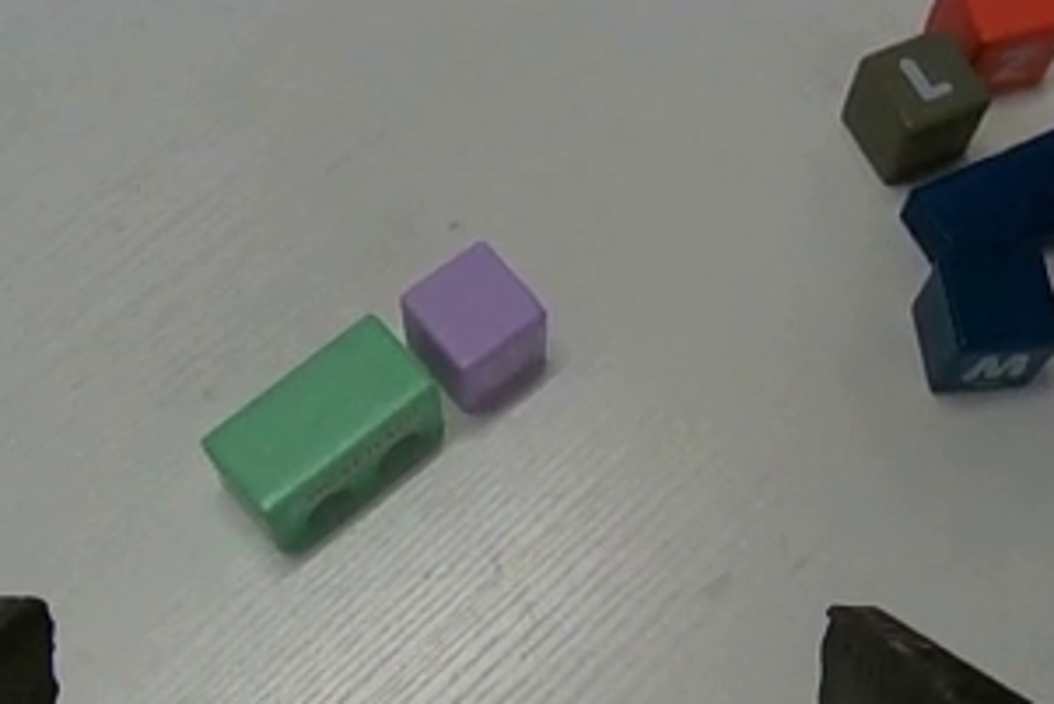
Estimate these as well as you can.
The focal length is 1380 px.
What's the green block located at (344, 429)'s width?
(1) 6 cm
(2) 3 cm
(3) 12 cm
Answer: 1
Grasp planning: width of the purple cube located at (477, 327)?
(1) 5 cm
(2) 8 cm
(3) 3 cm
Answer: 3
the depth at the green block located at (344, 429)?
(1) 18 cm
(2) 37 cm
(3) 9 cm
Answer: 2
Need depth of the purple cube located at (477, 327) from the camera.
(1) 18 cm
(2) 78 cm
(3) 37 cm
Answer: 3
What's the distance from my viewpoint to the blue cube located at (989, 327)?
(1) 21 cm
(2) 66 cm
(3) 12 cm
(4) 37 cm
Answer: 4
